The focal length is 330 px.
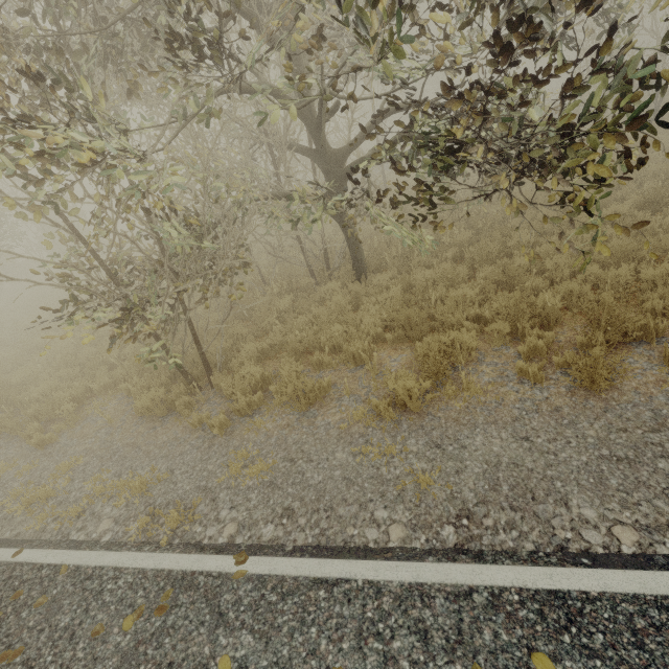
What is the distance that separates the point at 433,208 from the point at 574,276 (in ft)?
13.3

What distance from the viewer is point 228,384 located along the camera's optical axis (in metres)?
6.31

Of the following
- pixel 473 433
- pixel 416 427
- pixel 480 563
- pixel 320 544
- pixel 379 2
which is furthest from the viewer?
pixel 416 427

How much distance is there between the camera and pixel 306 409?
5492 mm

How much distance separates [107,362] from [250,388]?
5737 mm

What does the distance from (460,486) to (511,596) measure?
1112mm

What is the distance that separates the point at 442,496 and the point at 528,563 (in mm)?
967

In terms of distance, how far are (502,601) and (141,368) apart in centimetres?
803

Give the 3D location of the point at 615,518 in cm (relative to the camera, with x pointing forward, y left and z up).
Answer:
(306, -256, -169)

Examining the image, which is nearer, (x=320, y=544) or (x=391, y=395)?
(x=320, y=544)

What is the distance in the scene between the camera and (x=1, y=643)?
3.45 metres

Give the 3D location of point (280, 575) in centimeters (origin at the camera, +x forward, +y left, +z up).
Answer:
(330, 53, -238)

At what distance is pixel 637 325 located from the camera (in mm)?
4691

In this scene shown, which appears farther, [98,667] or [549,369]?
[549,369]

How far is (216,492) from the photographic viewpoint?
4574 mm

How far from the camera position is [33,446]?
652cm

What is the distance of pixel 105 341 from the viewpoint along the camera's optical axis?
10172 mm

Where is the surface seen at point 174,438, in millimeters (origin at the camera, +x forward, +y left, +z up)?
(5816, 2790, -1809)

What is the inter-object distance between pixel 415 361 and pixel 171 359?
14.3 ft

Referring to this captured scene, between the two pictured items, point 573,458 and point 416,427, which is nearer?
point 573,458

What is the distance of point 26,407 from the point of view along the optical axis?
8273mm

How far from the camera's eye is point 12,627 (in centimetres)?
356

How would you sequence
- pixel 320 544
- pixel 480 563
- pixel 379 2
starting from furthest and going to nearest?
pixel 320 544, pixel 480 563, pixel 379 2
